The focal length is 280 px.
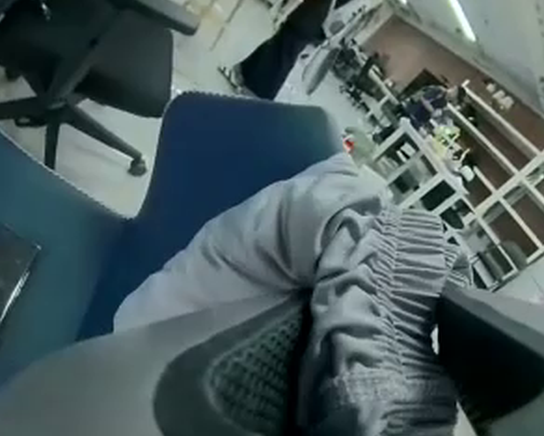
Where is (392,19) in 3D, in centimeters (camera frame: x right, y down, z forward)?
(195.5, -356.7, 391.5)

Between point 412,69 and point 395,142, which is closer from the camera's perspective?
point 395,142

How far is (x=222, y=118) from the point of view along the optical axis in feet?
1.149

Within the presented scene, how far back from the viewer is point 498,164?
122.72 inches

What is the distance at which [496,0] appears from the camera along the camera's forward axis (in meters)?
2.114

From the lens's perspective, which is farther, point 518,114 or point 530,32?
point 518,114

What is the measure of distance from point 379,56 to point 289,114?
16.344 ft

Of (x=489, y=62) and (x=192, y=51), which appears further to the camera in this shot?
(x=489, y=62)

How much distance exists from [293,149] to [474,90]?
194.18 inches

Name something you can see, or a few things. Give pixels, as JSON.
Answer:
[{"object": "garment", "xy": [369, 321]}]

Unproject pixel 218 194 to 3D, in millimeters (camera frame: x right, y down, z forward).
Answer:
(-64, -27, 358)

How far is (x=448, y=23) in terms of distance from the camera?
11.011ft

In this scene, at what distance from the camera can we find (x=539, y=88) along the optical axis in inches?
100.07

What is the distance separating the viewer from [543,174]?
263.5 cm

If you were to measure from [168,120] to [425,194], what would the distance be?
280.5 centimetres

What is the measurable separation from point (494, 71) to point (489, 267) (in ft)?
11.011

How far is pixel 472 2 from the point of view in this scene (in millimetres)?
2643

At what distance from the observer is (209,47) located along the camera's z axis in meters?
2.217
